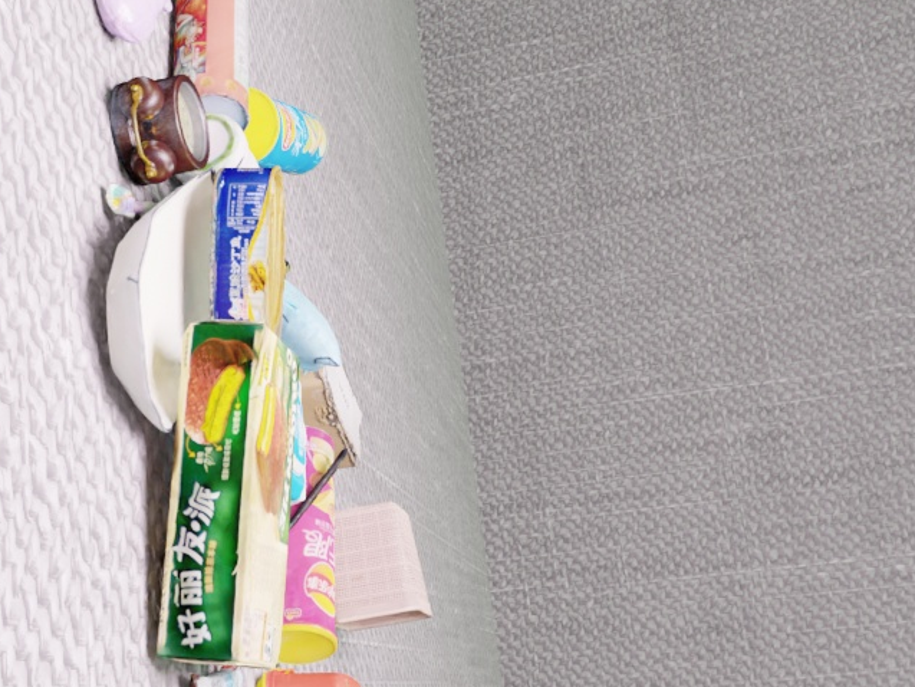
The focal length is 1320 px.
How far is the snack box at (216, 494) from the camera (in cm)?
95.9
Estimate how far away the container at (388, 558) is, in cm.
132.5
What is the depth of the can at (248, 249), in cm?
104.9
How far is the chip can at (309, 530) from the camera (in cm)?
120.1
